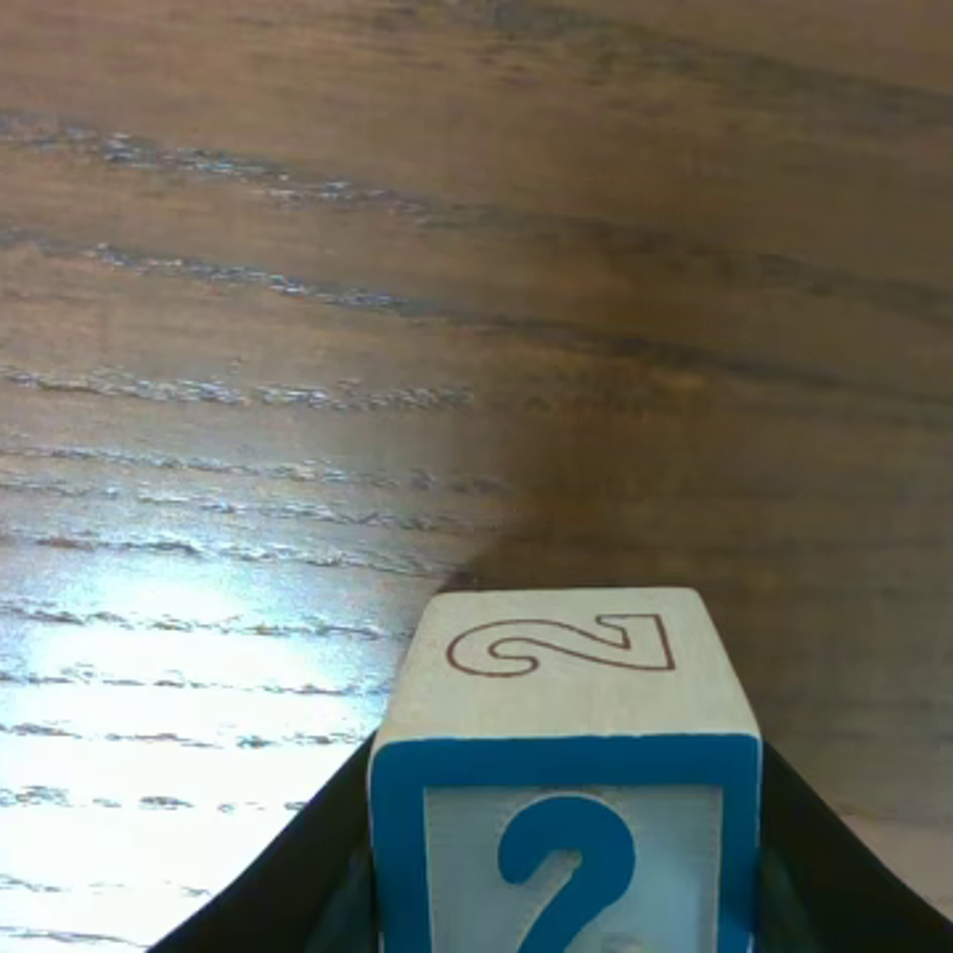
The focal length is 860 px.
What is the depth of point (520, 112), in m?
0.083
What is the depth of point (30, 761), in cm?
9.9
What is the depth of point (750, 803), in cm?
6.8
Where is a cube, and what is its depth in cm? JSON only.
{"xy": [567, 755], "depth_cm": 6.8}
